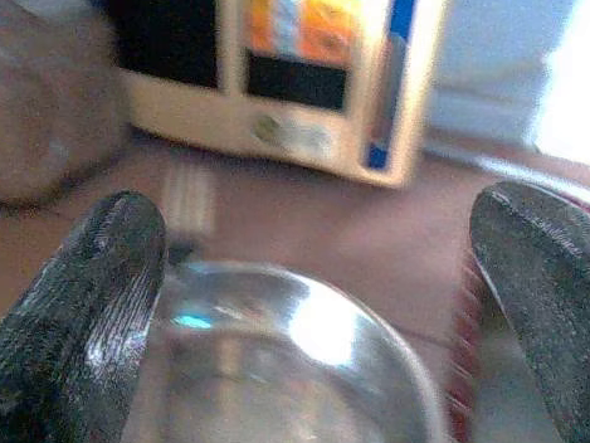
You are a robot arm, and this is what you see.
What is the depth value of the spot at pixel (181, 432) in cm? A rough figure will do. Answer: Roughly 21cm from the viewpoint.
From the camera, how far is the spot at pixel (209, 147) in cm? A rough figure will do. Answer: It's roughly 37cm from the lens.
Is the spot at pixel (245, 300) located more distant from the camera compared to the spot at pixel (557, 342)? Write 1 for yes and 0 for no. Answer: 1
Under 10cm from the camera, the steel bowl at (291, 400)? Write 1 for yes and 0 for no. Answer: 0
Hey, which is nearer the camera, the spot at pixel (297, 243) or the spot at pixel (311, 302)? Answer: Looks like the spot at pixel (311, 302).
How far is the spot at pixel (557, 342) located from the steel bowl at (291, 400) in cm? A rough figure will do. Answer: 17cm or so.
